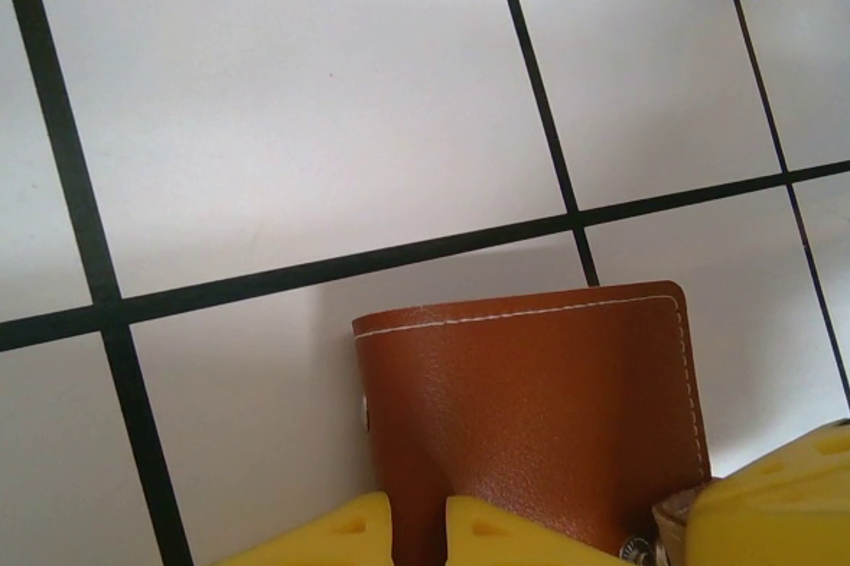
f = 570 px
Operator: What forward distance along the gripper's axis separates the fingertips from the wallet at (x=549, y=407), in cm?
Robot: 1.5 cm
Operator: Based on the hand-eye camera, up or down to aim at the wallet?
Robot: up
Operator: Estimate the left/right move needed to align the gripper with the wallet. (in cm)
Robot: 2.3 cm right
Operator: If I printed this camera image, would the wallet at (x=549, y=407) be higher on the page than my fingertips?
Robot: yes
